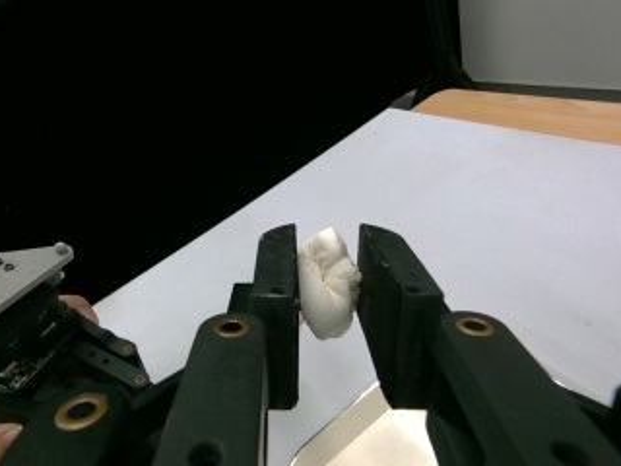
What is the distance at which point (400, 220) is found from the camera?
1.312 ft

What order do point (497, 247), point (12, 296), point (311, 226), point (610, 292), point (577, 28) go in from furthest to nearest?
point (577, 28) > point (311, 226) > point (497, 247) > point (610, 292) > point (12, 296)

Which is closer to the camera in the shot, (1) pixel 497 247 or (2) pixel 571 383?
(2) pixel 571 383

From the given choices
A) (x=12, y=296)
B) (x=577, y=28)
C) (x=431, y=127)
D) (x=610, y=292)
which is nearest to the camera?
(x=12, y=296)

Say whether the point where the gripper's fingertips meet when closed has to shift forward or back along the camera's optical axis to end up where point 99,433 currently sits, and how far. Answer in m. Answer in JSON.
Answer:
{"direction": "back", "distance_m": 0.062}

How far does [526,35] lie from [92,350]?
137.4 centimetres

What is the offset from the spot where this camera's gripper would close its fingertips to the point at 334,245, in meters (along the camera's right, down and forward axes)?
(0.002, -0.003, -0.008)

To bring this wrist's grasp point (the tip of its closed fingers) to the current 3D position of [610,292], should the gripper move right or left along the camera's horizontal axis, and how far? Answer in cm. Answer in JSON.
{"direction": "right", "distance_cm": 18.0}

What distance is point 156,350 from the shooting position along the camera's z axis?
15.08 inches

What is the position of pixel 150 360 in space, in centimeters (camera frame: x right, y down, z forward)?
(-14.6, 11.6, 37.6)

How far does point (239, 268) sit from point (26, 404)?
0.839ft

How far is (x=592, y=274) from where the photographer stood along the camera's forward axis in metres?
0.280

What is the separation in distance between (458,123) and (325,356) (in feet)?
1.102

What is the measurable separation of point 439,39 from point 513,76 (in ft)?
0.966

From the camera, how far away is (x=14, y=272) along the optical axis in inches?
7.61

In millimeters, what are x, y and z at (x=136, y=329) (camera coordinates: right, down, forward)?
(-177, 98, 421)

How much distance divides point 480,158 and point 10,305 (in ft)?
1.334

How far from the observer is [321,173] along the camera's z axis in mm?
535

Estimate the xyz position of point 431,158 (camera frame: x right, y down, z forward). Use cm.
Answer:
(13.1, -8.1, 46.5)

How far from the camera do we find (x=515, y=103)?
0.509m

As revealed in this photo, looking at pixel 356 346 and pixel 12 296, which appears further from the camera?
pixel 356 346

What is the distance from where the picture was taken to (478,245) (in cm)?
33.8

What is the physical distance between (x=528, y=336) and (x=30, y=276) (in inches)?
10.95

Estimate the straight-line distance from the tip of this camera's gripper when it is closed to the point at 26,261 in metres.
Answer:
0.167

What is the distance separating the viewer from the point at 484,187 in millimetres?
391

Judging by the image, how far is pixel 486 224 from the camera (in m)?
0.353

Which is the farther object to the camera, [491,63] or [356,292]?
[491,63]
